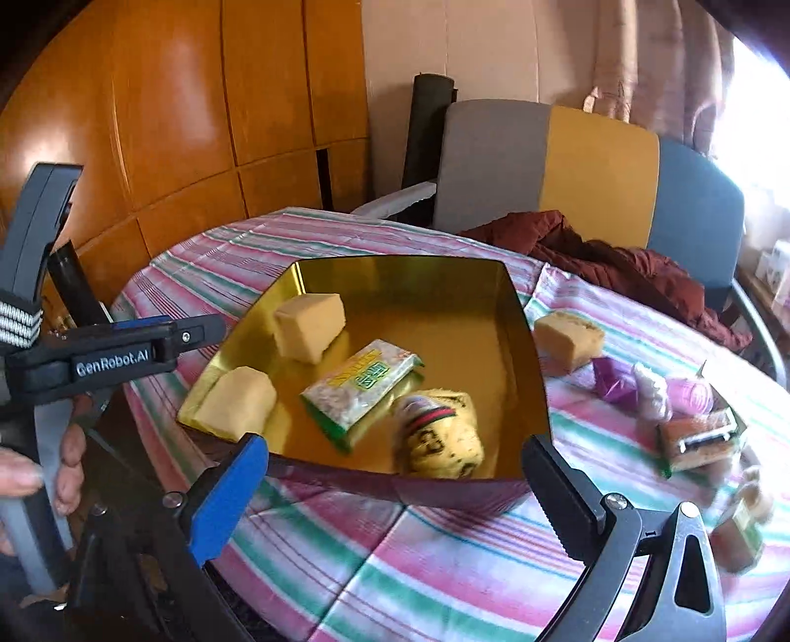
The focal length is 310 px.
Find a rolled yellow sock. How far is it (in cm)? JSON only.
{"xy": [440, 432], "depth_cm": 17.0}
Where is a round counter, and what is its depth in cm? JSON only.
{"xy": [395, 558], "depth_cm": 16.3}
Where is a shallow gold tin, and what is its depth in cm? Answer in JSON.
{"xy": [531, 375], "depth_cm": 22.8}
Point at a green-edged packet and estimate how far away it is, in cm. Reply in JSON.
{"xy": [363, 387], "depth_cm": 24.3}
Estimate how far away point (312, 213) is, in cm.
73.1
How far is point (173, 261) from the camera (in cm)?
62.2
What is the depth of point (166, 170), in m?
0.594
